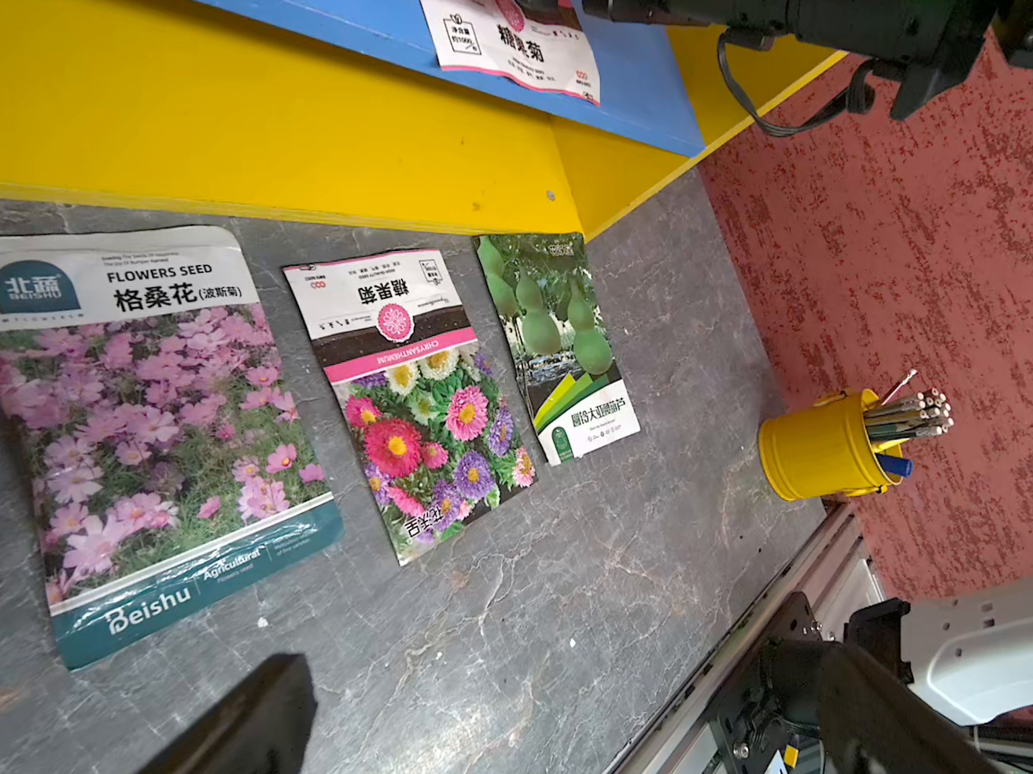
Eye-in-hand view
Input: Toward which side of the frame must the hollyhock bag at column 115, row 330 be moved to get to the seed bag at column 445, row 462? Say left or right.
Output: right
Input: The seed bag at column 445, row 462 stays where it is. Does the hollyhock bag at column 115, row 330 need to move up or down in the image to get there?
Output: down
